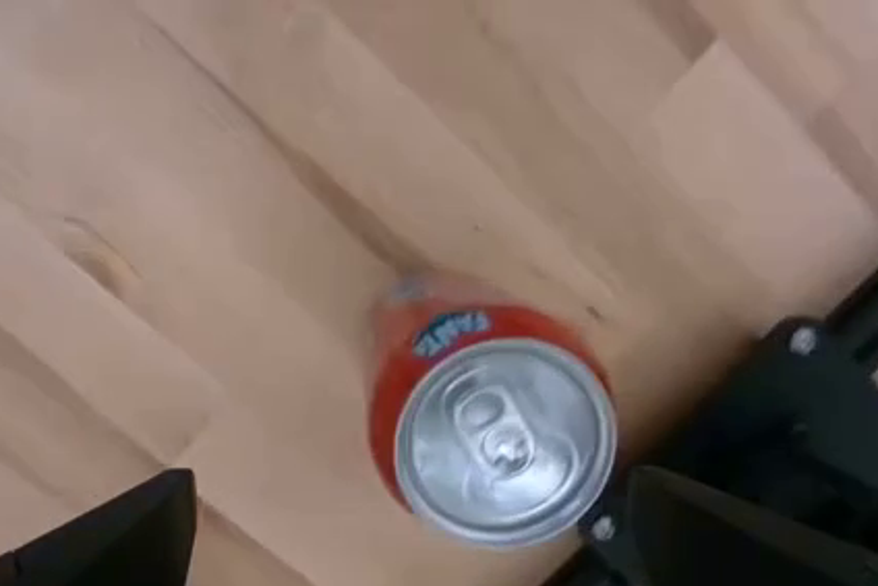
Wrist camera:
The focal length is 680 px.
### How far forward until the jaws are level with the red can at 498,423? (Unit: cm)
4.7 centimetres

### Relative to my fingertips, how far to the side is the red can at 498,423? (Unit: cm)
right 2.2 centimetres

